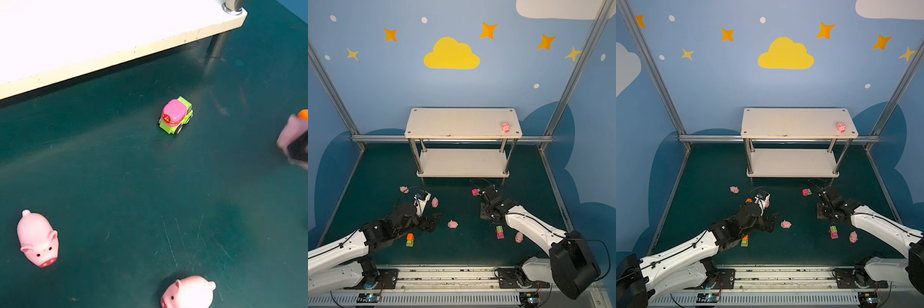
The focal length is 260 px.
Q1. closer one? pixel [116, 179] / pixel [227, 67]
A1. pixel [116, 179]

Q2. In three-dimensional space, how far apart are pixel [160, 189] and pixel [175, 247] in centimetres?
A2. 6.5

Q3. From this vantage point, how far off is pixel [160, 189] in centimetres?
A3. 29.8

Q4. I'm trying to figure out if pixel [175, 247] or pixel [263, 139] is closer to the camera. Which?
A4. pixel [175, 247]

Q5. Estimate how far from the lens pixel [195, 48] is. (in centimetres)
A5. 46.8

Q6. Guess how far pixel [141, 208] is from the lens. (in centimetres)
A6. 27.8

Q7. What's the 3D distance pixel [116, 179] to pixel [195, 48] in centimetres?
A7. 28.2

